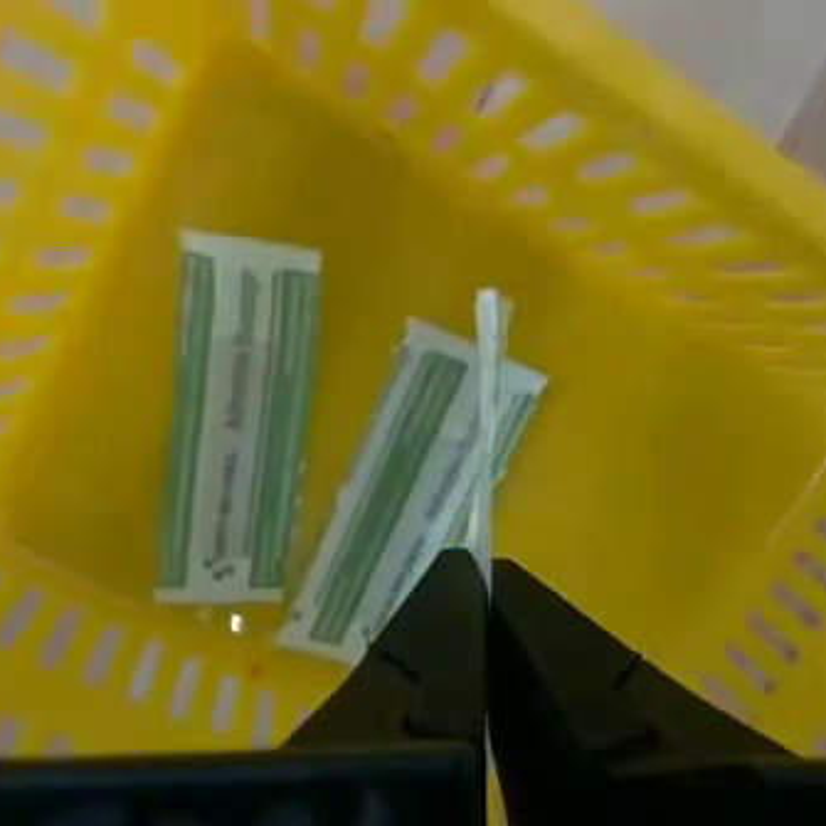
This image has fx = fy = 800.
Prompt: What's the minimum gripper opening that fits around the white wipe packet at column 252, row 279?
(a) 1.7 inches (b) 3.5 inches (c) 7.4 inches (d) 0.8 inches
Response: (d)

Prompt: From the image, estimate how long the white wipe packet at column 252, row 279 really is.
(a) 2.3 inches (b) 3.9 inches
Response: (a)

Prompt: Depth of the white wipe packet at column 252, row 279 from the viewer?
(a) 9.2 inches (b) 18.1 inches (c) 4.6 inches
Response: (c)

